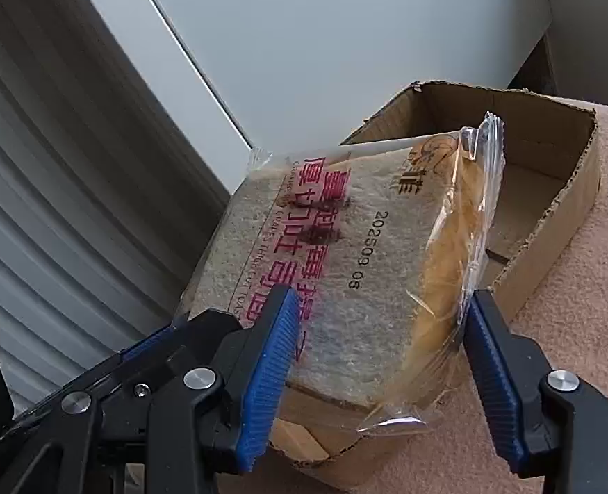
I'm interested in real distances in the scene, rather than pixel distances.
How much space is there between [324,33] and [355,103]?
2.99 inches

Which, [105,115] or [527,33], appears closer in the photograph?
[105,115]

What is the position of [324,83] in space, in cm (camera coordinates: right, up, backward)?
(1.6, 14.3, -35.8)

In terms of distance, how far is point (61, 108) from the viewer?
33.7 centimetres

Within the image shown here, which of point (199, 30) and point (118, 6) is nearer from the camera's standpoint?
point (118, 6)

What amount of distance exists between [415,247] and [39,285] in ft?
1.339

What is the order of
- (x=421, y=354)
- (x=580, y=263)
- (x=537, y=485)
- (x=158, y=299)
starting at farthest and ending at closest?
(x=158, y=299), (x=580, y=263), (x=537, y=485), (x=421, y=354)

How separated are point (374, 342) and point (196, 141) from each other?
0.759 feet

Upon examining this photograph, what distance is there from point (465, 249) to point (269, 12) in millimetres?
279

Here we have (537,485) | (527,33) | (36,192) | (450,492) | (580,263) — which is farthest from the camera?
(527,33)

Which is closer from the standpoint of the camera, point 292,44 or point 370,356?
point 370,356

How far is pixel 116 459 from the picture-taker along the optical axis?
75mm

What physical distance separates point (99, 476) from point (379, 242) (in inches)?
3.53

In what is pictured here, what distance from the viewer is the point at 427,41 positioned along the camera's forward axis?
0.423m

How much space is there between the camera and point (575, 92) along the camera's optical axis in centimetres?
69.1

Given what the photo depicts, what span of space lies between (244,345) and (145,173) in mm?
353

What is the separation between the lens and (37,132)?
1.089 feet

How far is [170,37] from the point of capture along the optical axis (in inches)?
10.10

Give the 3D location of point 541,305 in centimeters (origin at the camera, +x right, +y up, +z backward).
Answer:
(13.9, -3.9, -22.5)

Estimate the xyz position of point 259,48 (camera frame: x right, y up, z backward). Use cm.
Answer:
(-3.9, 15.3, -30.8)

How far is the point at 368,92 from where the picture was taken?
39.4cm

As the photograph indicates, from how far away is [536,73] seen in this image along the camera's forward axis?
700 millimetres

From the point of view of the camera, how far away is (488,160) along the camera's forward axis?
11.2cm
